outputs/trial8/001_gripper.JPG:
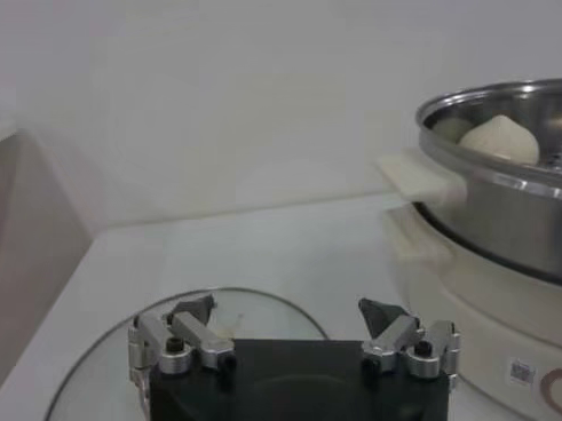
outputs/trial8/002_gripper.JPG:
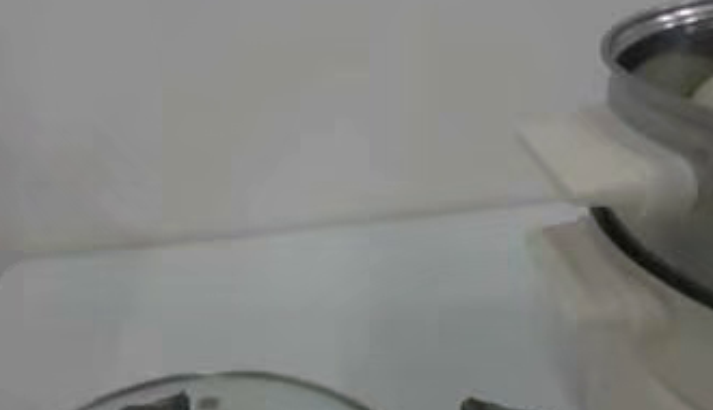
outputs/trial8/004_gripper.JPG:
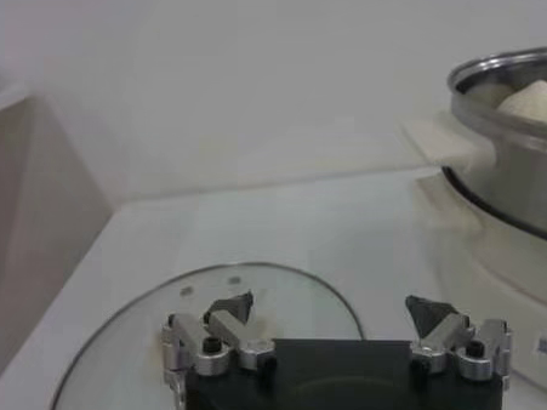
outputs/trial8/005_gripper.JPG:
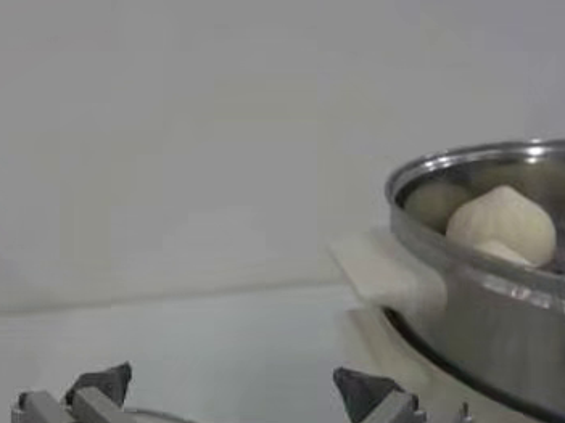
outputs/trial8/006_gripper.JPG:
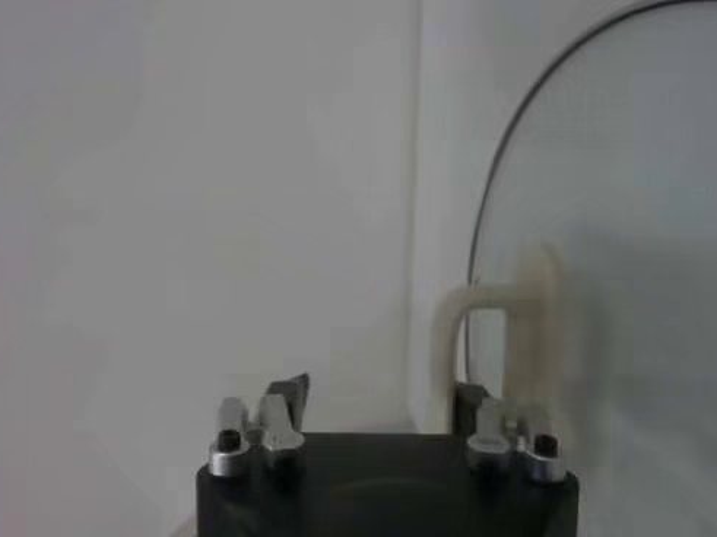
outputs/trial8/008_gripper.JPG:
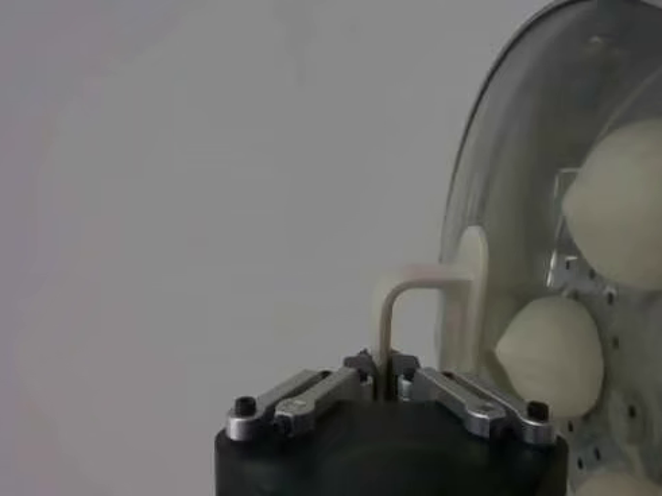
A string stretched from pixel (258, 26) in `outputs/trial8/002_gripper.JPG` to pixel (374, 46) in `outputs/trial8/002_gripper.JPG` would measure 0.099 m.
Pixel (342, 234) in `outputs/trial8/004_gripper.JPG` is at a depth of 0.523 m.
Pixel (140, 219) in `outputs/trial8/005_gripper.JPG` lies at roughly 0.624 m from the camera.
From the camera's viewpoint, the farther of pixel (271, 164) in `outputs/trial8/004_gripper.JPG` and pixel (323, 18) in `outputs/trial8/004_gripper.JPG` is pixel (271, 164) in `outputs/trial8/004_gripper.JPG`.
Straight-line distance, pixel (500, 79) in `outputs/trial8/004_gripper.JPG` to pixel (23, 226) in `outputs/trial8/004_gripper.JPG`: 0.771 m.
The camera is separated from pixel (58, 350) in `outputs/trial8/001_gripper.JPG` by 0.424 m.
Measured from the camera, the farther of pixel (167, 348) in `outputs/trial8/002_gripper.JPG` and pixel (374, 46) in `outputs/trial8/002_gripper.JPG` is pixel (374, 46) in `outputs/trial8/002_gripper.JPG`.
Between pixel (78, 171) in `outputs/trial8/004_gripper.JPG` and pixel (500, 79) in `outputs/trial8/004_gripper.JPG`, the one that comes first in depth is pixel (500, 79) in `outputs/trial8/004_gripper.JPG`.
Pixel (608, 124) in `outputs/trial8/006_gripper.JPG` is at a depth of 0.178 m.
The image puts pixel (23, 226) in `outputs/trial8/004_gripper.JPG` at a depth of 0.743 m.
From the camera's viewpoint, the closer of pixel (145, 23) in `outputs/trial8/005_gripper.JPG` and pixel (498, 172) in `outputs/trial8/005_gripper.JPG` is pixel (498, 172) in `outputs/trial8/005_gripper.JPG`.
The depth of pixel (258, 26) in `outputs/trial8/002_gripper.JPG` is 0.594 m.
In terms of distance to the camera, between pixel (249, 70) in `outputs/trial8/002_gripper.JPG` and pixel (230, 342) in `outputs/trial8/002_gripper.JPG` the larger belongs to pixel (249, 70) in `outputs/trial8/002_gripper.JPG`.
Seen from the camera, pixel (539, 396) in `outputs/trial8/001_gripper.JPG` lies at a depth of 0.287 m.
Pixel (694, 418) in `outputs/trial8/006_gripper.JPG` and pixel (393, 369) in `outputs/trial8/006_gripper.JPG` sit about 0.443 m from each other.
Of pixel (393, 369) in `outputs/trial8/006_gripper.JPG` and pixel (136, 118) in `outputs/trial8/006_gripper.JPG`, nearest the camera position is pixel (136, 118) in `outputs/trial8/006_gripper.JPG`.
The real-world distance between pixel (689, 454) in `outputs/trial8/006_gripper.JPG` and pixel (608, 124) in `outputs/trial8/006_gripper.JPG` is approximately 0.116 m.
